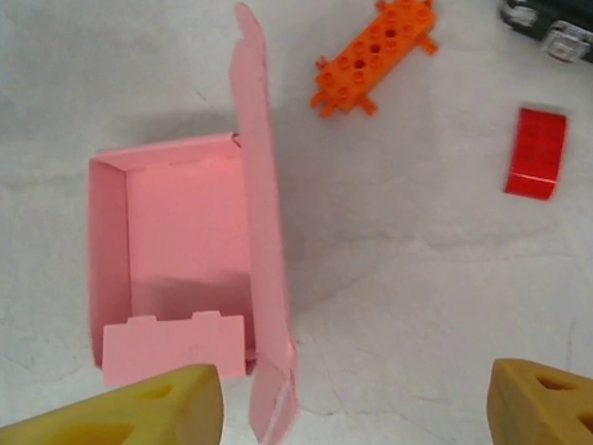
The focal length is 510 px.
[request] Looking at this photo, which side of the orange toy holds the small red block at (535,152), right or left?
[reply] right
[request] Were this image turned on its side clockwise, would the orange toy be shown above or below the small red block at (535,152)?
[reply] above
